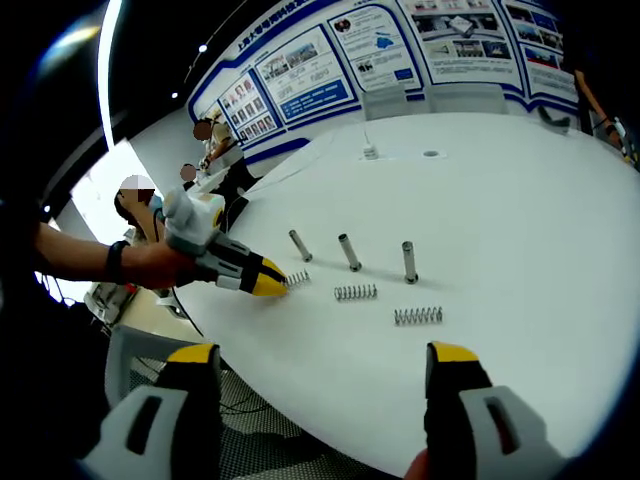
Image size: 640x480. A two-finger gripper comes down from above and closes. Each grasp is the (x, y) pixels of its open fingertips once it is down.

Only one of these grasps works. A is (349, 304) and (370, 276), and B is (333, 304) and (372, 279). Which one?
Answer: B

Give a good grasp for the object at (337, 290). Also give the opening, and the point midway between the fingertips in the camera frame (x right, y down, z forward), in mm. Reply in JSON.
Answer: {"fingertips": [[351, 302], [353, 280]], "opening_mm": 32, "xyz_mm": [36, 53, 256]}

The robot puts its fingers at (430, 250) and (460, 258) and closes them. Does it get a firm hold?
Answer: No

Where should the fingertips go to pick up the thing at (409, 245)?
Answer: [[395, 266], [424, 262]]

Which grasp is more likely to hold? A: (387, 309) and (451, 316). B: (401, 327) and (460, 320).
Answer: A

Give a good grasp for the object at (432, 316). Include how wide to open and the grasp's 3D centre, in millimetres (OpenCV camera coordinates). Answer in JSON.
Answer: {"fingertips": [[389, 318], [447, 315]], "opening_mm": 64, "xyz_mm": [98, 72, 196]}

